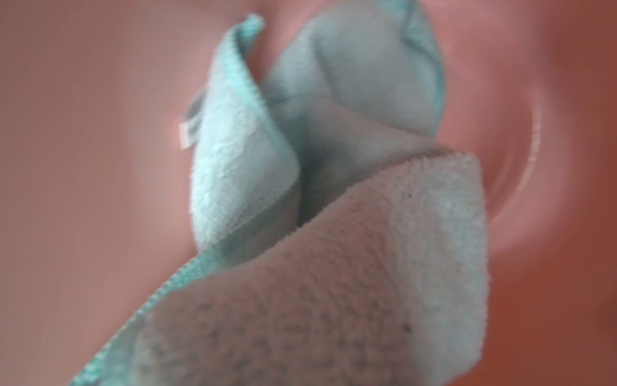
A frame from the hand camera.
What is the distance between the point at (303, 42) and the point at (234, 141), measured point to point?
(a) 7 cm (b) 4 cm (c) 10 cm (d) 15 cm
(b) 4 cm
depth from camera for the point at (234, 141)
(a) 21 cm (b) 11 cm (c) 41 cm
(b) 11 cm
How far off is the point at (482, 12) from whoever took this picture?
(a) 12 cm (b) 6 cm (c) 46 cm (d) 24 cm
(a) 12 cm
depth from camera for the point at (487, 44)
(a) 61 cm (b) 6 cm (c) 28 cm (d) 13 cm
(d) 13 cm
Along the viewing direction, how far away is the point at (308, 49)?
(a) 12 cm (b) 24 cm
(a) 12 cm
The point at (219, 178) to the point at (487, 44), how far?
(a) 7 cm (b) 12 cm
(b) 12 cm
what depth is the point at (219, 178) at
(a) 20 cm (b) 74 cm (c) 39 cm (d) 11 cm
(d) 11 cm
